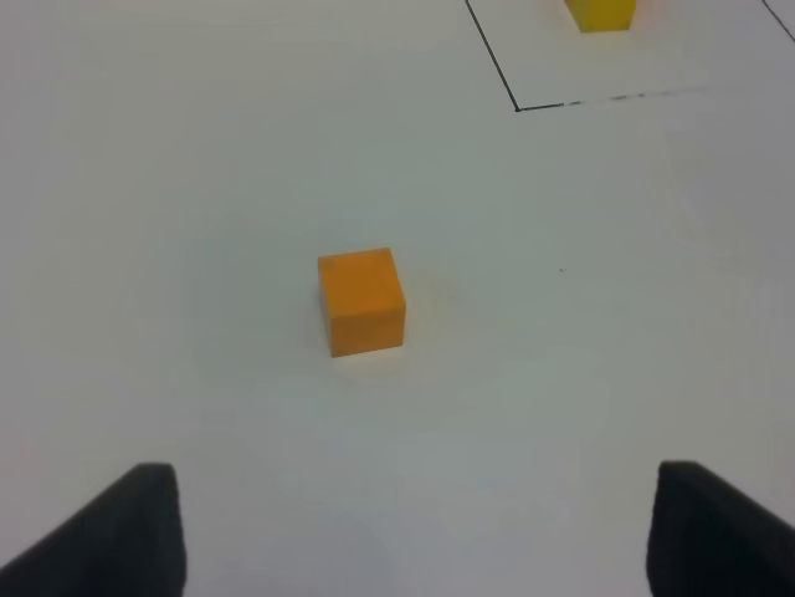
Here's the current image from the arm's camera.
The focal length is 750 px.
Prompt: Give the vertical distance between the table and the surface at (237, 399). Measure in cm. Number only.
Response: 0.0

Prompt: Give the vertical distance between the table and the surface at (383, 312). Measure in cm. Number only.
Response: 3.5

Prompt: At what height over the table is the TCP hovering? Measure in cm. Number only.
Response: 22.6

